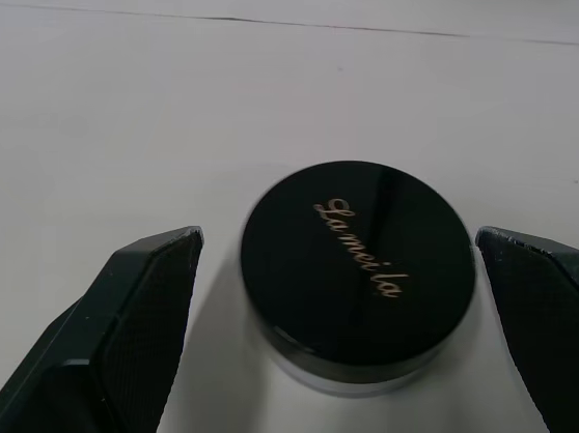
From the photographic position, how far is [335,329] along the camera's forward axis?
84 mm

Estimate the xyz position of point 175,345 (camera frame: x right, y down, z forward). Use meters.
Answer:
(-0.022, 0.025, 0.082)

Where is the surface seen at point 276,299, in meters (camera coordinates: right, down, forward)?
(-0.003, 0.018, 0.088)

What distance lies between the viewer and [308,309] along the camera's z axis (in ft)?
0.28

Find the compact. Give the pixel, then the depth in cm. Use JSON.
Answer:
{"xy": [358, 272], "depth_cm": 8.9}

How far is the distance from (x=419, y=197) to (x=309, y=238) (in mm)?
30

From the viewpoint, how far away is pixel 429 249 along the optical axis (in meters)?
0.09

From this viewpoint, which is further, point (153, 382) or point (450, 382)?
point (450, 382)

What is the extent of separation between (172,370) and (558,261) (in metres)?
0.07

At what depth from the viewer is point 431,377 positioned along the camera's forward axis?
3.96 inches

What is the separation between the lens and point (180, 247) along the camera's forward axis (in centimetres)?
8.4

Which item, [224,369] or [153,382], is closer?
[153,382]

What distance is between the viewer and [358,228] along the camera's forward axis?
0.10m

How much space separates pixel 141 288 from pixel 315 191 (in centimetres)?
5.0

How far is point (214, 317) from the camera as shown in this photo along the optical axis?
112 millimetres

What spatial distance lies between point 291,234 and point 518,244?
0.05 m

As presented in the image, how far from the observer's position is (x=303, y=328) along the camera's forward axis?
0.276 ft
